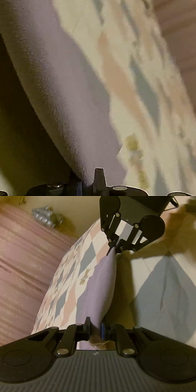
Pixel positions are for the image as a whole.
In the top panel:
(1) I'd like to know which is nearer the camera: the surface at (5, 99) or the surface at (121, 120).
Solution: Of the surface at (5, 99) and the surface at (121, 120), the shallower in depth is the surface at (5, 99).
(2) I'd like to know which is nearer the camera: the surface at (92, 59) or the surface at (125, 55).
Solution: Of the surface at (92, 59) and the surface at (125, 55), the shallower in depth is the surface at (92, 59).
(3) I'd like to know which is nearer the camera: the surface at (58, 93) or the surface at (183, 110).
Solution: Of the surface at (58, 93) and the surface at (183, 110), the shallower in depth is the surface at (58, 93).
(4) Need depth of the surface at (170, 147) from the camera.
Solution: By my estimate, the surface at (170, 147) is 60.9 cm from the camera.
